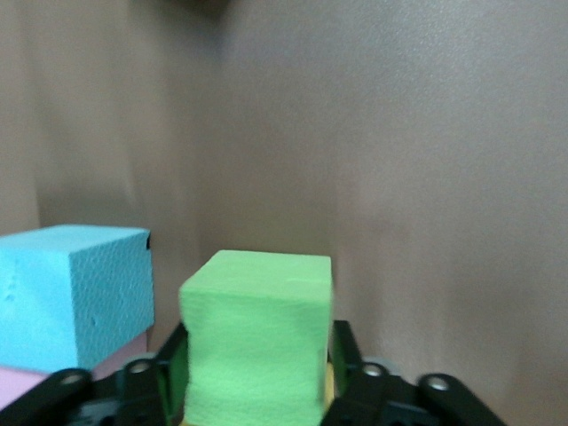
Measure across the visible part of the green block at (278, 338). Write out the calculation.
Physical size ≈ 5.5 cm
Edge pixels: (190, 338), (327, 338)
Size in the image = 327 − 190 = 137 px
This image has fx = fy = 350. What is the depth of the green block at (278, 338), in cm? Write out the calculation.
Distance = focal length × physical size / size in the image = 350 × 5.5 / 137 = 14.1 cm
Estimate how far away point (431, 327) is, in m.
0.17
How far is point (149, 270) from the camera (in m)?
0.20
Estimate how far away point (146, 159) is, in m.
0.19
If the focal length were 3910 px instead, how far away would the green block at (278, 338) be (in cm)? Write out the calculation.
Distance = focal length × physical size / size in the image = 3910 × 5.5 / 137 = 157.0 cm
